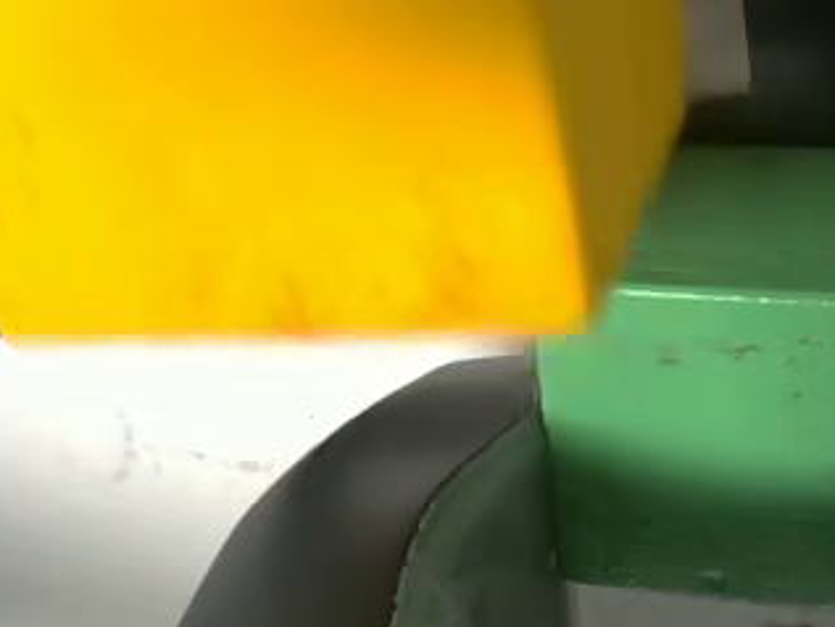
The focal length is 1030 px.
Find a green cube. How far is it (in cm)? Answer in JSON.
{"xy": [744, 420], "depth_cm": 9.9}
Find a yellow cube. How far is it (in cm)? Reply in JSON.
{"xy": [201, 80], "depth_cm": 5.3}
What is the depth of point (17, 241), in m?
0.061
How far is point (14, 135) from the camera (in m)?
0.057
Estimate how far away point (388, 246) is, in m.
0.057
